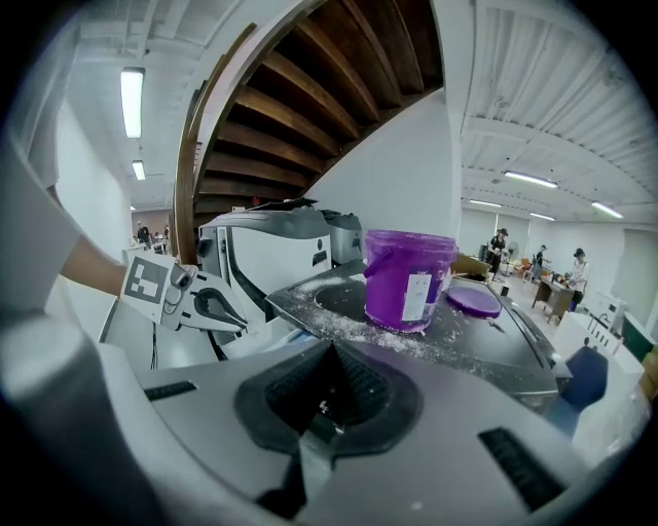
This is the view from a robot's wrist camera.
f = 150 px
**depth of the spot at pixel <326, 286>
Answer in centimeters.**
43.3 cm

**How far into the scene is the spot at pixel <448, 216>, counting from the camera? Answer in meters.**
1.212 m

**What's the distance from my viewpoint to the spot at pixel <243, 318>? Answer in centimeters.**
22.7 cm

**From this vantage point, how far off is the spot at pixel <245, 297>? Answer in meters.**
0.607 m

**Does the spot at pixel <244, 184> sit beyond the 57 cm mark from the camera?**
Yes

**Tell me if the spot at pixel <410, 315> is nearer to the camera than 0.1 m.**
No

